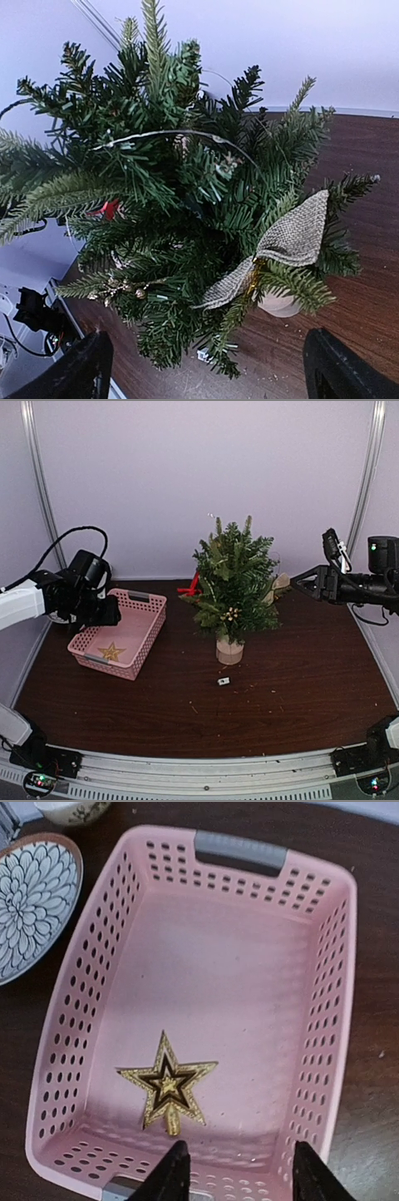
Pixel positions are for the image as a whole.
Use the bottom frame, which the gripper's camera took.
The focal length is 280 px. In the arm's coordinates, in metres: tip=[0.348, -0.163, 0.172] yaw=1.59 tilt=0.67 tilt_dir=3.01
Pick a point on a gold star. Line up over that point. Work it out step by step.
Gold star: at (168, 1083)
Where the gripper would land: (222, 1109)
Error right in the image ≈ -0.050 m
Error up in the image ≈ 0.022 m
Image right, in the arm's axes = (cos(yaw), sin(yaw)) = (cos(1.59), sin(1.59)) = (-0.019, 1.000)
Image up, in the arm's axes = (-sin(yaw), cos(yaw)) = (-1.000, -0.019)
Move = error right · image right + error up · image up = -0.050 · (-0.019, 1.000) + 0.022 · (-1.000, -0.019) = (-0.021, -0.050) m
Goal = tip + move = (0.348, -0.163) + (-0.021, -0.050) = (0.327, -0.213) m
Length of the move = √((-0.021)² + (-0.050)²) = 0.054 m
Lined up already (within 0.02 m)? 0.054 ≥ 0.02, so no
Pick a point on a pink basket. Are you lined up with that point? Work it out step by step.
Pink basket: at (331, 993)
Where the gripper would land: (222, 1109)
Error right in the image ≈ 0.082 m
Error up in the image ≈ 0.092 m
Image right, in the arm's axes = (cos(yaw), sin(yaw)) = (cos(1.59), sin(1.59)) = (-0.019, 1.000)
Image up, in the arm's axes = (-sin(yaw), cos(yaw)) = (-1.000, -0.019)
Move = error right · image right + error up · image up = 0.082 · (-0.019, 1.000) + 0.092 · (-1.000, -0.019) = (-0.094, 0.080) m
Goal = tip + move = (0.348, -0.163) + (-0.094, 0.080) = (0.254, -0.083) m
Length of the move = √((-0.094)² + 0.080²) = 0.123 m
Lined up (within 0.02 m)? 0.123 ≥ 0.02, so no
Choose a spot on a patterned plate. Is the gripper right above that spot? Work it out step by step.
Patterned plate: at (16, 906)
Where the gripper would land: (222, 1109)
Error right in the image ≈ -0.260 m
Error up in the image ≈ 0.210 m
Image right, in the arm's axes = (cos(yaw), sin(yaw)) = (cos(1.59), sin(1.59)) = (-0.019, 1.000)
Image up, in the arm's axes = (-sin(yaw), cos(yaw)) = (-1.000, -0.019)
Move = error right · image right + error up · image up = -0.260 · (-0.019, 1.000) + 0.210 · (-1.000, -0.019) = (-0.205, -0.264) m
Goal = tip + move = (0.348, -0.163) + (-0.205, -0.264) = (0.143, -0.427) m
Length of the move = √((-0.205)² + (-0.264)²) = 0.334 m
Lined up (within 0.02 m)? 0.334 ≥ 0.02, so no
